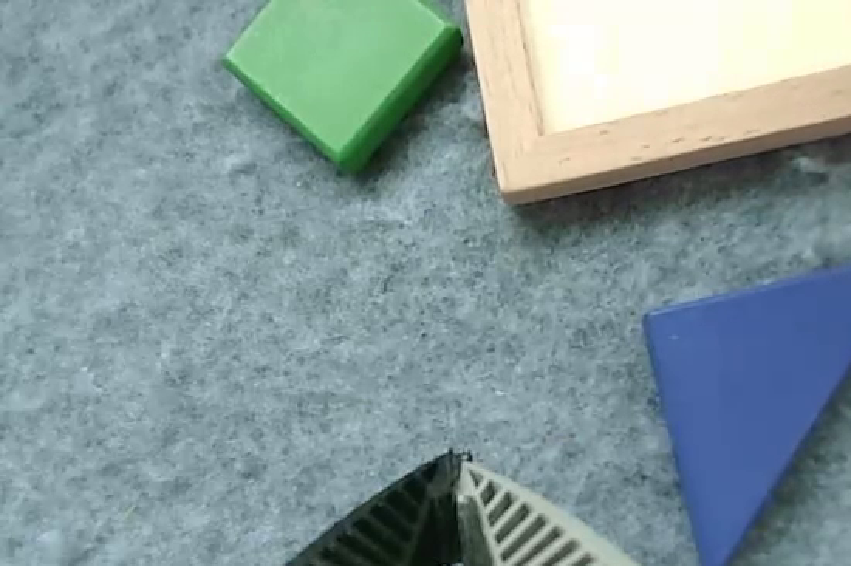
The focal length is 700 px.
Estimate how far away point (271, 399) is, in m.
0.142
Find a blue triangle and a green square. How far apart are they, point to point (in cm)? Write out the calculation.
Blue triangle: at (751, 362), depth: about 11.8 cm
Green square: at (342, 68), depth: about 13.5 cm
Difference in the image plane: about 9.2 cm
Depth difference = 13.5 - 11.8 = 1.7 cm
Distance = sqrt(difference in the image plane^2 + depth difference^2) = sqrt(9.2^2 + 1.7^2) = 9.4 cm
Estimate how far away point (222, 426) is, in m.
0.144
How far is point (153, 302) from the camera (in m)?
0.148
